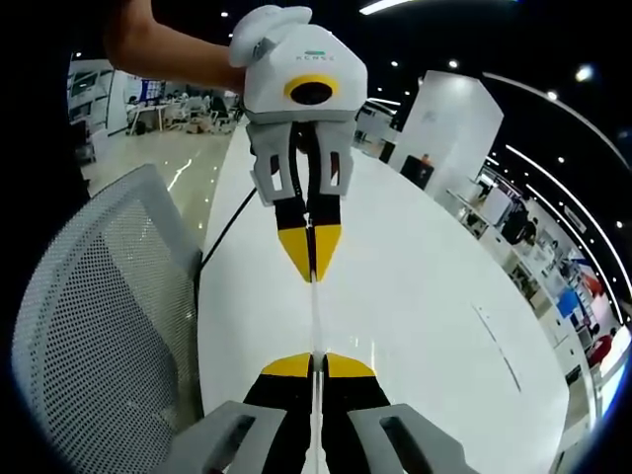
**Question:** How far into the scene is the table at pixel x=434, y=326, counting from the camera? Report lengths in inches. Reply in plain English.
**Answer:** 12.8 inches.

**Question:** What's the z-distance of pixel x=425, y=321 from the camera? Report lengths in inches. Reply in plain English.
**Answer:** Around 12.9 inches.

**Question:** Which one is closer up, pixel x=145, y=199 or pixel x=459, y=388? Reply in plain English.
**Answer:** Pixel x=145, y=199.

**Question:** How long would a straight line from pixel x=291, y=97 to the table at pixel x=434, y=326 be? Report lengths in inches. Reply in plain English.
**Answer:** It comes to 15.6 inches.

